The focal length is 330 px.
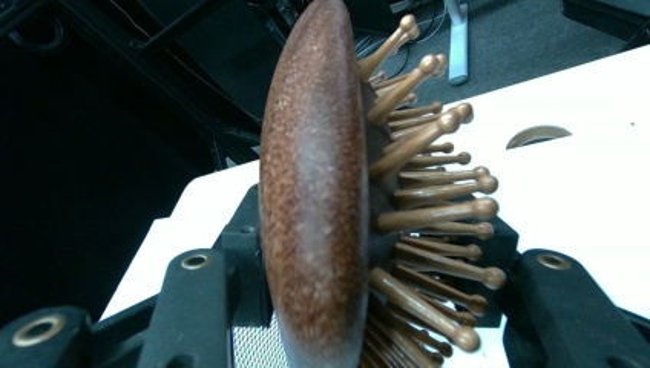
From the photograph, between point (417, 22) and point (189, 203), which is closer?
point (189, 203)

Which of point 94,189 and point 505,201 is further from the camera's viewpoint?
point 94,189

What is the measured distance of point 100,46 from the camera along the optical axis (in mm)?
1138

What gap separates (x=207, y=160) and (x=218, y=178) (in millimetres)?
1111

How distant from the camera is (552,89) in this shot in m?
0.294

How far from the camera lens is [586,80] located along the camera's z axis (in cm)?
28.1

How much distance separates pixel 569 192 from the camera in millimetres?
217

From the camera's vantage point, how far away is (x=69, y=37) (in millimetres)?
1115

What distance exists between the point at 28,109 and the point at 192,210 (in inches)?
34.91

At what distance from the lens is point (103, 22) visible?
1113mm

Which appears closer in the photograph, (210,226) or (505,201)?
(505,201)

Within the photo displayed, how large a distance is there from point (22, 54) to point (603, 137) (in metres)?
1.420

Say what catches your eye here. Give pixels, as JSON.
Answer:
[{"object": "wooden bristles", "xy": [428, 177]}]

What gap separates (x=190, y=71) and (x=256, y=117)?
36.5 centimetres

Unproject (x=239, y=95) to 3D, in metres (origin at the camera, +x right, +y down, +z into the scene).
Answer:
(-0.397, -0.411, 1.563)

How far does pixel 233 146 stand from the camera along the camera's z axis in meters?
1.551

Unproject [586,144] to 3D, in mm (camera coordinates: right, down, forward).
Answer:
(180, -27, 227)

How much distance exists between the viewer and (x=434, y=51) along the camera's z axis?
1.446 metres
